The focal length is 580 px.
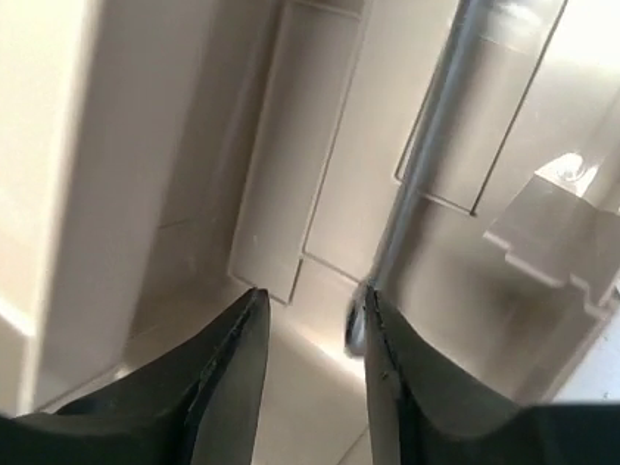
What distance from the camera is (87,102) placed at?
0.148m

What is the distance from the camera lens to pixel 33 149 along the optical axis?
0.734ft

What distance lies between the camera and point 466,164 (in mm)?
260

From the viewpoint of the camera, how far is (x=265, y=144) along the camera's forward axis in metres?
0.315

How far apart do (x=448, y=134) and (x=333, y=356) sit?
14.2cm

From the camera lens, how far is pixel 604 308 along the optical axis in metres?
0.150

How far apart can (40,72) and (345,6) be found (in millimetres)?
138

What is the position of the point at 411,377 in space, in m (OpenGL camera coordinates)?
(0.016, -0.022, -0.088)

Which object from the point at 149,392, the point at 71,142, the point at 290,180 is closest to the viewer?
the point at 149,392

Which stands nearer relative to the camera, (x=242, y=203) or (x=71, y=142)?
(x=71, y=142)

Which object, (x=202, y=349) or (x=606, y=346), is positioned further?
(x=606, y=346)

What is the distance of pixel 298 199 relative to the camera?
0.312 meters

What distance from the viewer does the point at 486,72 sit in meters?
0.245

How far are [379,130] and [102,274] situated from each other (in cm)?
14.7

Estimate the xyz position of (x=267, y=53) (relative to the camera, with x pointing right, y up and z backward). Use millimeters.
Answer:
(-22, 91, -297)

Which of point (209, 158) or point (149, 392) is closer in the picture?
point (149, 392)

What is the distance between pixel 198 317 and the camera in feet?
1.087

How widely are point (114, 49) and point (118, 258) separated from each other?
0.245ft

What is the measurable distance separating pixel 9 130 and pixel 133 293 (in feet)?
0.268

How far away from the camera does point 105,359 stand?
22.3 cm

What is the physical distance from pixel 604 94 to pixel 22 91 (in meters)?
0.225

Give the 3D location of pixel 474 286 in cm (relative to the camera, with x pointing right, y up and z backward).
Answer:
(8.0, -2.6, -27.4)

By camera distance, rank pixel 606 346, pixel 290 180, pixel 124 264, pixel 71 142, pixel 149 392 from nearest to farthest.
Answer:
1. pixel 149 392
2. pixel 71 142
3. pixel 124 264
4. pixel 606 346
5. pixel 290 180
